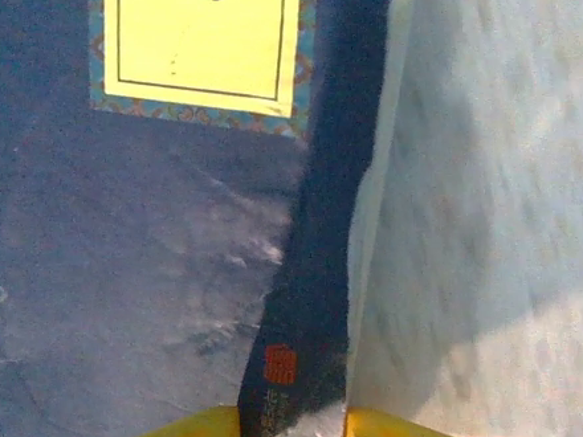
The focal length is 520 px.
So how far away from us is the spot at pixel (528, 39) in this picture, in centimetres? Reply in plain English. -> Its depth is about 8.0 centimeters.
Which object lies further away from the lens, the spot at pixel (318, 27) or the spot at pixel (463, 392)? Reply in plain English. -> The spot at pixel (463, 392), it's more distant.
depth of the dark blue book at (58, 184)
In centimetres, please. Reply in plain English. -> The dark blue book at (58, 184) sits about 8.7 centimeters away.
